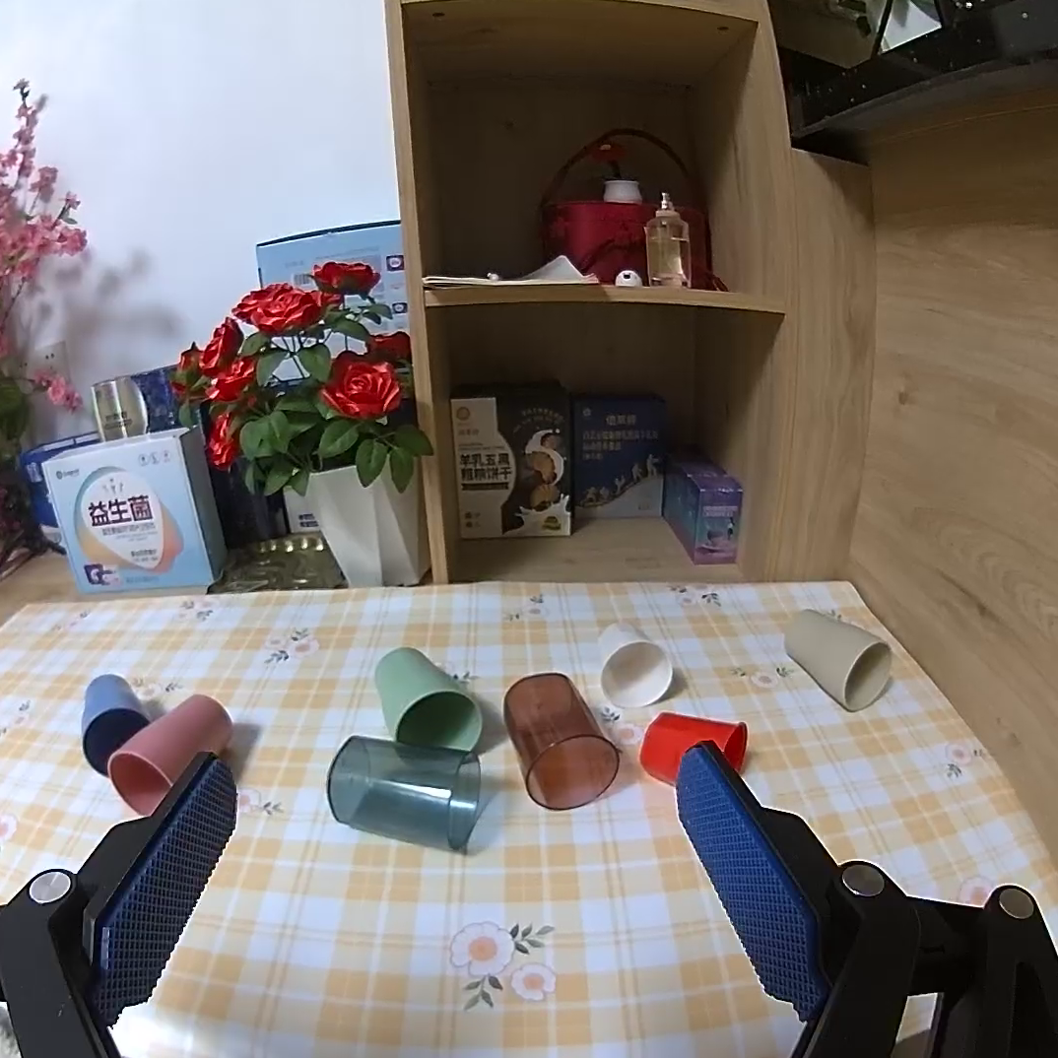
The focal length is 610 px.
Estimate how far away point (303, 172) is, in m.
0.815
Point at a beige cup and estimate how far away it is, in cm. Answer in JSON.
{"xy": [839, 658], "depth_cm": 46.6}
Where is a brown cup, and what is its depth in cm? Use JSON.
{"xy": [560, 741], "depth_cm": 39.4}
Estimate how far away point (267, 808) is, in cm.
43.8
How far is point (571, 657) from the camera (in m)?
0.596
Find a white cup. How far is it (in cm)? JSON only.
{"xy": [633, 666], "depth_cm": 52.1}
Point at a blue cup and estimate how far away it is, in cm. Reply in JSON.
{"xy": [111, 722], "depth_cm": 46.5}
